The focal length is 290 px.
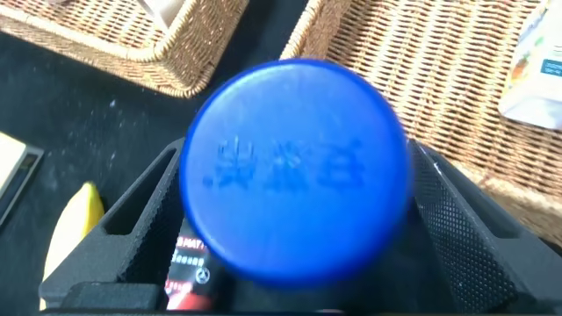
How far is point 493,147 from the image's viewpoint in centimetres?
20.8

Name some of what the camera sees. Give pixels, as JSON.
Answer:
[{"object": "cap", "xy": [294, 167]}]

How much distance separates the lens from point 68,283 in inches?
2.58

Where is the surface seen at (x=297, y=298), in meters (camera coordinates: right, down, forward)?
(0.013, 0.101, 0.209)

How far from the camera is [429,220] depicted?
102mm

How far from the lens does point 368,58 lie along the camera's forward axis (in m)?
0.24

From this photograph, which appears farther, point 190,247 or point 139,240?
point 190,247

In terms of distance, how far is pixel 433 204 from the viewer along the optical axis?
10.0cm

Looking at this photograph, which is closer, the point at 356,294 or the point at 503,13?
the point at 356,294

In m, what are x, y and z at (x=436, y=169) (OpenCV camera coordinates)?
(0.056, 0.003, 0.100)

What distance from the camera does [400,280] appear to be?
20.1 cm

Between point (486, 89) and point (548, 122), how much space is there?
0.04 meters

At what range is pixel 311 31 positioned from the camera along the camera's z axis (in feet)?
0.62

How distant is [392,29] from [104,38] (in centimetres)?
28.7

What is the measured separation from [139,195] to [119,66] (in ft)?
0.73

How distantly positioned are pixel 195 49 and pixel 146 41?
8.4cm

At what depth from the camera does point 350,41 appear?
0.805 feet

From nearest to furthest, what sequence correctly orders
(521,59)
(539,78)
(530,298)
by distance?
(530,298), (539,78), (521,59)
